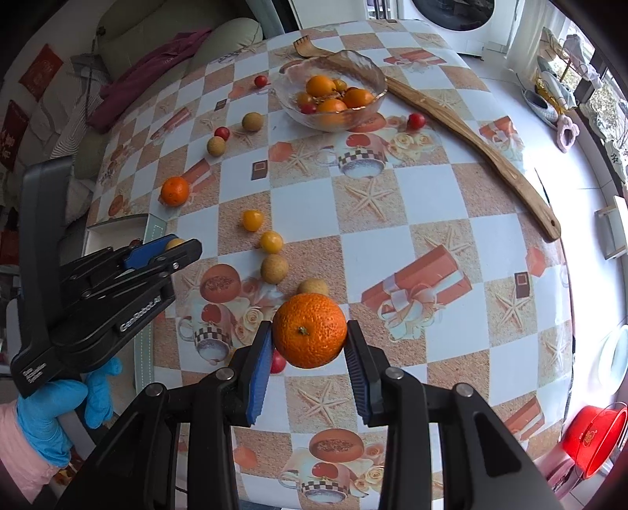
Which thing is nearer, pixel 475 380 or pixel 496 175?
pixel 475 380

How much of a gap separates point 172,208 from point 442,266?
0.329 meters

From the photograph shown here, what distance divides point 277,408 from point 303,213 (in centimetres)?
19.7

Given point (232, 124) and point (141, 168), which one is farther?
point (141, 168)

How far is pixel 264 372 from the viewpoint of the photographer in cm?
8.7

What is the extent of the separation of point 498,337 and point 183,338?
0.335 meters

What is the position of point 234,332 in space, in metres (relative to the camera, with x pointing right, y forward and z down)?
(-0.076, 0.233, 0.066)

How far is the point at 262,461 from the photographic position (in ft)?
0.644

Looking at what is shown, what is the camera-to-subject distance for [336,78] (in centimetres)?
25.0

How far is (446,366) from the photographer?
0.180 metres

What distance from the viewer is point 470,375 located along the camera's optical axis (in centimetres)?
17.1

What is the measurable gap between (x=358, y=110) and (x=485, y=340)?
0.249 meters

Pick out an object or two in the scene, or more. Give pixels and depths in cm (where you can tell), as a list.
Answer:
- tan fruit [313,287]
- bowl [369,71]: 21.6 cm
- tray [118,228]: 29.9 cm
- long wooden backscratcher [486,146]: 19.0 cm

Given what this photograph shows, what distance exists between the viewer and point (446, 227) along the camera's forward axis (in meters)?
0.202

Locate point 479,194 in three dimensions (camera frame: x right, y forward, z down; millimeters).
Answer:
(178, 197, -76)

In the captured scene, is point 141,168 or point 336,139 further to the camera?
point 141,168

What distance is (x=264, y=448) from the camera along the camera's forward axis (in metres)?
0.200

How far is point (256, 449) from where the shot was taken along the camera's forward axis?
202 mm
